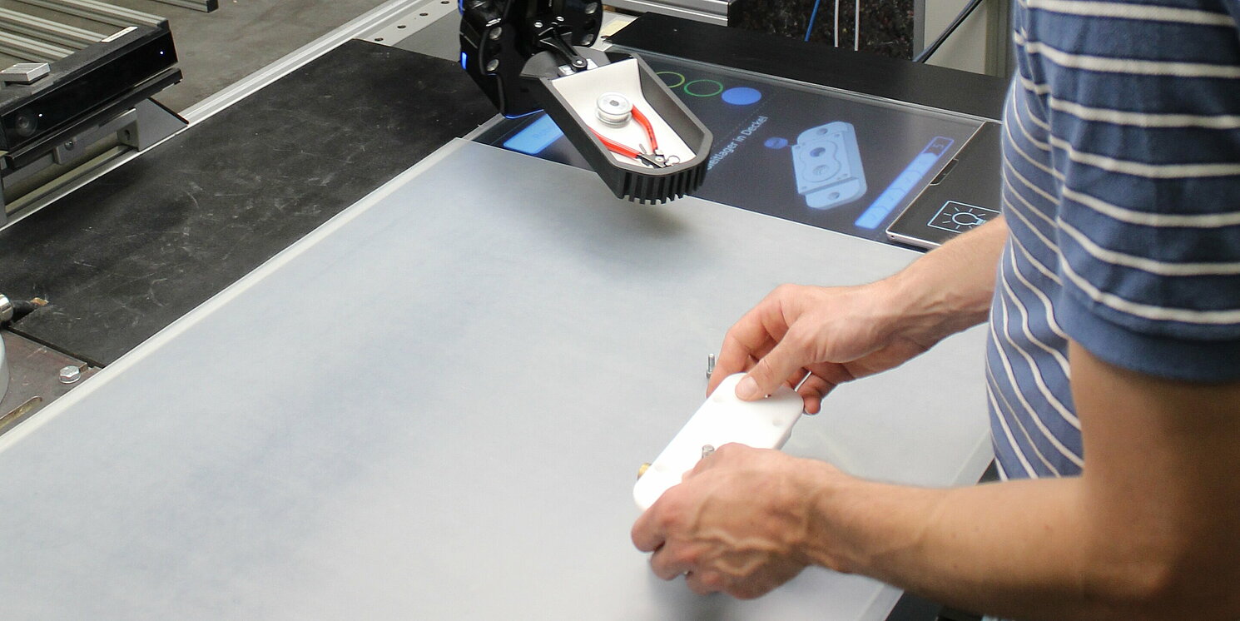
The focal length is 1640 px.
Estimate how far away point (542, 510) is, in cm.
141.6
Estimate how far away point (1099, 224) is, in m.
1.016
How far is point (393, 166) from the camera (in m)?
1.846
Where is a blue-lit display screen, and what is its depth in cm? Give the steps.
Location: (794, 145)
Edge pixels: (481, 138), (946, 164)
Size in the image = √((946 − 481)² + (164 − 138)²) = 466 px
Real size ≈ 52.2 cm
Distance from the camera = focal length × real size / size in the image = 1640 × 52.2 / 466 = 183.7 cm
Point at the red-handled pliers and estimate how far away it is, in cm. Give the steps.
Location: (635, 152)
Edge pixels: (592, 129), (676, 162)
Size in the image = √((676 − 592)² + (162 − 129)²) = 90 px
Real size ≈ 9.6 cm
Distance from the camera = focal length × real size / size in the image = 1640 × 9.6 / 90 = 174.9 cm
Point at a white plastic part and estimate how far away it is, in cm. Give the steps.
Location: (721, 433)
Edge pixels: (632, 487), (794, 392)
Size in the image = √((794 − 632)² + (487 − 392)²) = 188 px
Real size ≈ 15.9 cm
Distance from the camera = focal length × real size / size in the image = 1640 × 15.9 / 188 = 138.7 cm
